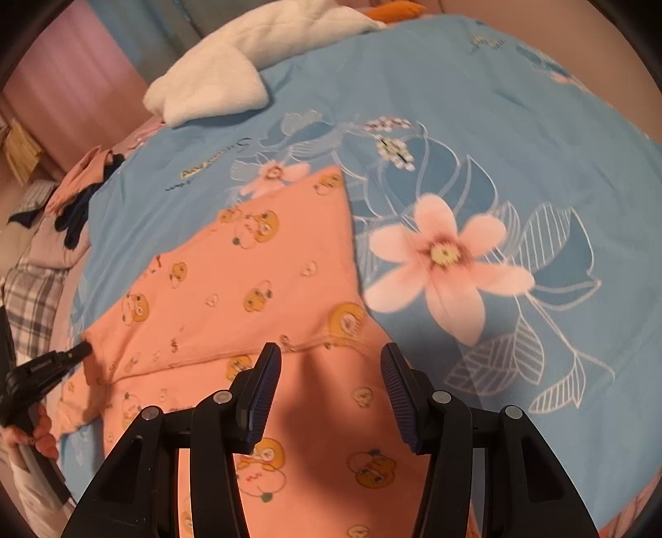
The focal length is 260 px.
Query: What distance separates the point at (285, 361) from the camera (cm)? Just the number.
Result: 15.4
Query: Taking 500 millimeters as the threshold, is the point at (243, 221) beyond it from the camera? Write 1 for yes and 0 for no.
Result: 0
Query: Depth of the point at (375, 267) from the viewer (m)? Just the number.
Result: 0.166
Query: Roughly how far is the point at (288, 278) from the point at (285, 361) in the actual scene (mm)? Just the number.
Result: 58
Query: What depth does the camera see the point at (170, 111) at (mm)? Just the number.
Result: 364
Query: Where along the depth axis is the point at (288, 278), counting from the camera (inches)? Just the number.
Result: 7.0
